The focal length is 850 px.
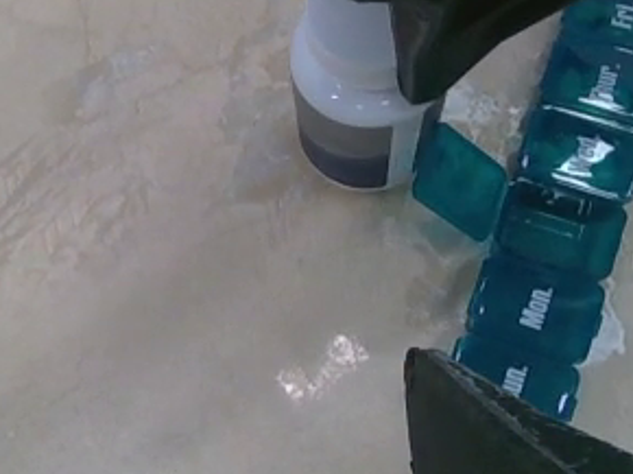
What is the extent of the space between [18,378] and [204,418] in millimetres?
75

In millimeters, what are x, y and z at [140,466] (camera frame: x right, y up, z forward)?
(-64, -84, 306)

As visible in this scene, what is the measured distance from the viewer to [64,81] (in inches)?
13.88

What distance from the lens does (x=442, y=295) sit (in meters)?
0.318

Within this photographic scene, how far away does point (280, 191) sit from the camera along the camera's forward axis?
0.333m

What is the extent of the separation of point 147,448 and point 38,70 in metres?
0.167

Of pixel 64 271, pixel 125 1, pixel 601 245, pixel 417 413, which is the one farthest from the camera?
pixel 125 1

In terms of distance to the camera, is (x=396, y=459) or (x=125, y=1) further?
(x=125, y=1)

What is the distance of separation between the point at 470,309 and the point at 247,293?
0.081 meters

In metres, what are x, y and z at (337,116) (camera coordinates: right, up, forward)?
(0.006, 0.037, 0.261)

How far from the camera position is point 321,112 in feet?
0.865

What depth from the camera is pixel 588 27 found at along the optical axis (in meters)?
0.320

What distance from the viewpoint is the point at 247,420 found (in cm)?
30.9

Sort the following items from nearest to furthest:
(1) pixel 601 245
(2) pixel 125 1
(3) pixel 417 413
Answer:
(3) pixel 417 413, (1) pixel 601 245, (2) pixel 125 1

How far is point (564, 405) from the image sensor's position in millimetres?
283

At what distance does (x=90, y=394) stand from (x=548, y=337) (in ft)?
0.537

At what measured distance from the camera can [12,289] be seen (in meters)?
0.327

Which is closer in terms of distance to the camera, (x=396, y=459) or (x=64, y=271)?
(x=396, y=459)

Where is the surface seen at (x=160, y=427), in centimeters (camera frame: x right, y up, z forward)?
(-5.8, -7.0, 30.9)

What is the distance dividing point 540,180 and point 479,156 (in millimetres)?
26

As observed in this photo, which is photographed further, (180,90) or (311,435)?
(180,90)

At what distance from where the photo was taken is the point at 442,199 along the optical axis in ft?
0.938

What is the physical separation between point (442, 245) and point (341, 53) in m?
0.102
